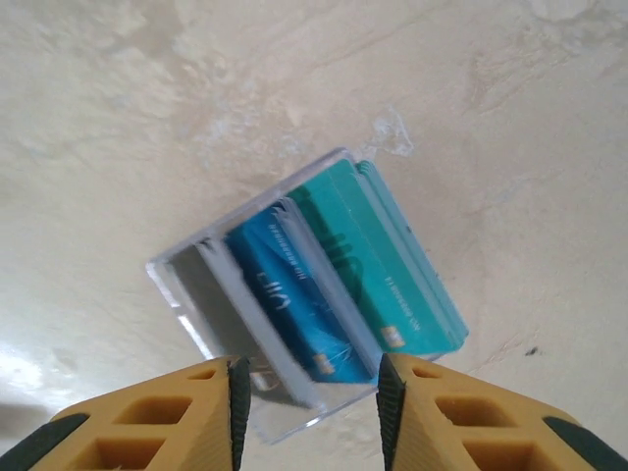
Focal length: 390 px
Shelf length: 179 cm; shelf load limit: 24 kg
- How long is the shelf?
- The shelf is 179 cm long.
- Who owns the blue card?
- I can't tell from the photo who owns it.
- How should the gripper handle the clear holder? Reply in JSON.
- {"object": "clear holder", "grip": "gentle, on opposite sides", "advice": "keep it level so the cards don't slide out"}
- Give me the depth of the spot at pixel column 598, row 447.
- 55 mm
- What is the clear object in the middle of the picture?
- It is a clear plastic holder with cards in it.
